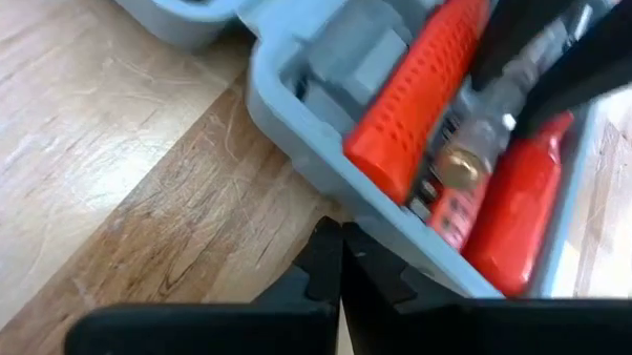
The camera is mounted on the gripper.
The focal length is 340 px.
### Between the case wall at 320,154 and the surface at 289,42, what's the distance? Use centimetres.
3.1

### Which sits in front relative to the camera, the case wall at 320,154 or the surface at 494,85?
case wall at 320,154

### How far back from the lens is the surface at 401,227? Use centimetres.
8.7

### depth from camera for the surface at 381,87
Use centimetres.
10.0

